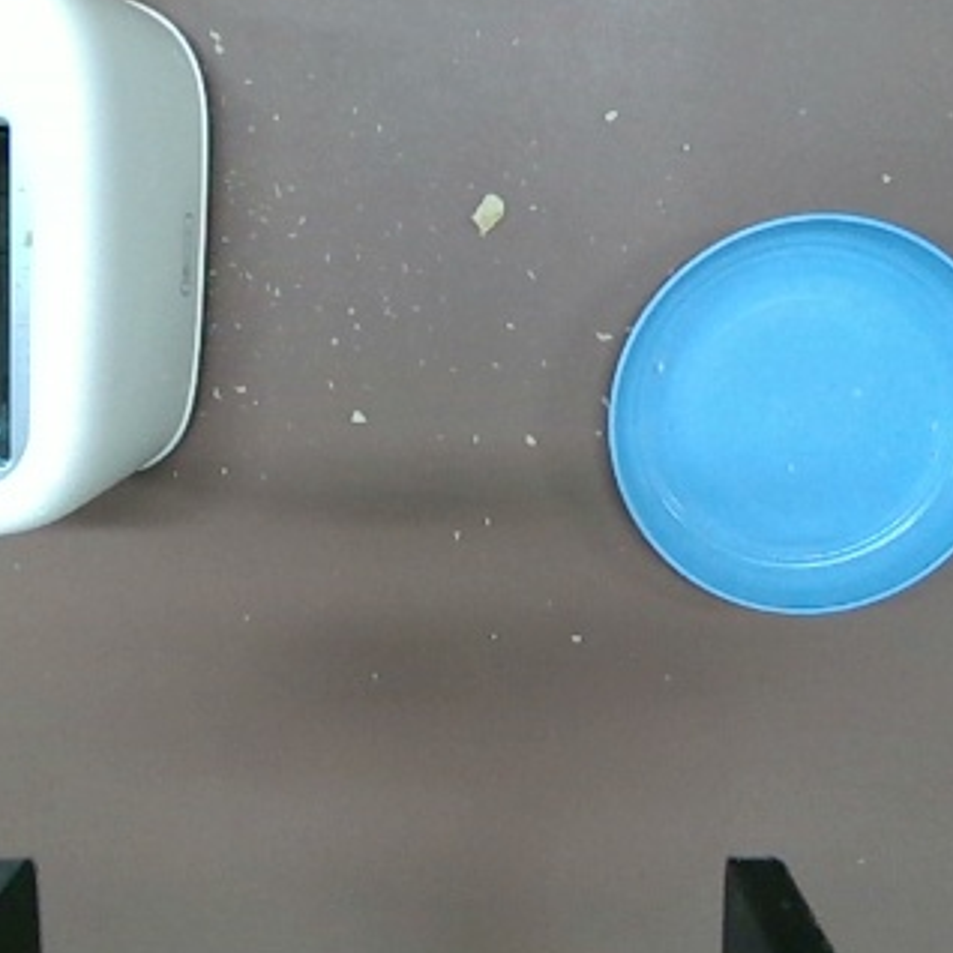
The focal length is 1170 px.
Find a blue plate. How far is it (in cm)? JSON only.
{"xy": [813, 400], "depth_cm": 57.9}
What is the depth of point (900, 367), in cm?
57.3
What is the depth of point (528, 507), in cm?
60.2
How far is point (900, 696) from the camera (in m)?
0.616
